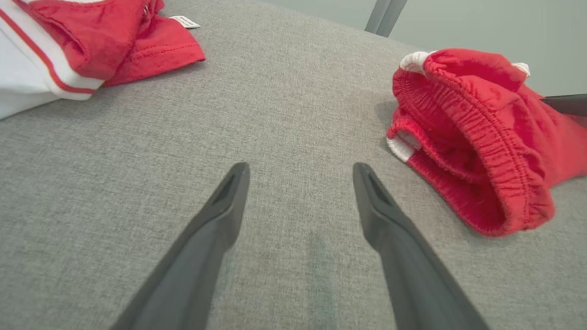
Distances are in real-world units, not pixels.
> Please estimate how far pixel (150, 239) lies from pixel (553, 321).
Estimated: 230 millimeters.
> what is distance between pixel (137, 203) and pixel (25, 47)
111 millimeters
> Depth reading at pixel (553, 321)?
Its depth is about 143 millimeters.
> So how far away from us is pixel (36, 197) in this picture?
Close to 123 millimeters.
> What is the distance between the camera and pixel (150, 239)?
It's about 124 millimeters away.
> Find the depth of pixel (25, 47).
It's roughly 134 millimeters from the lens.
> Measured from the camera, is pixel (137, 203) farther than pixel (339, 72)? (yes/no)
No.
